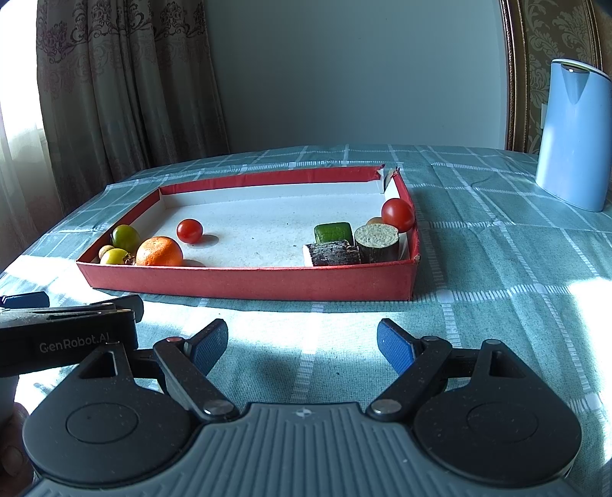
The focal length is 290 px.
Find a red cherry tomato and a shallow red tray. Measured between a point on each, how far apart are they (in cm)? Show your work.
Red cherry tomato: at (189, 230), depth: about 27.1 cm
Shallow red tray: at (249, 285), depth: about 19.3 cm
Gap in the image plane: about 8.9 cm
Depth gap = 27.1 - 19.3 = 7.8 cm
Total distance = sqrt(gap in the image plane^2 + depth gap^2) = sqrt(8.9^2 + 7.8^2) = 11.8 cm
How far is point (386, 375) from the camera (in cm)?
14.3
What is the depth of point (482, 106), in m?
0.766
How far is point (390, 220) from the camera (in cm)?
20.5
